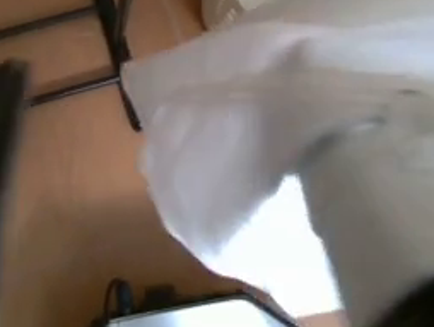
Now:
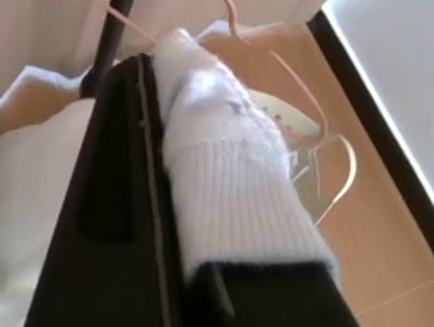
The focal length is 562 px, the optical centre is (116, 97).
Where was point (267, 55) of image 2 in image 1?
out of view
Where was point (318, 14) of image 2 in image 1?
out of view
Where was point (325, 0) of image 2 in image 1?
out of view
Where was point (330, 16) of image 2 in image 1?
out of view
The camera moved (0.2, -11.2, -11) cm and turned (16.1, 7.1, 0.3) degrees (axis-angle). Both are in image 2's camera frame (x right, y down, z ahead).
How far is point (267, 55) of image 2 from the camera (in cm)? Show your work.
Match in image 1: out of view, so can't triangulate
Depth by eye ~ 170.3 cm
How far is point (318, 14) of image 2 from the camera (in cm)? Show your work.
Match in image 1: out of view, so can't triangulate
Depth by eye ~ 172.6 cm
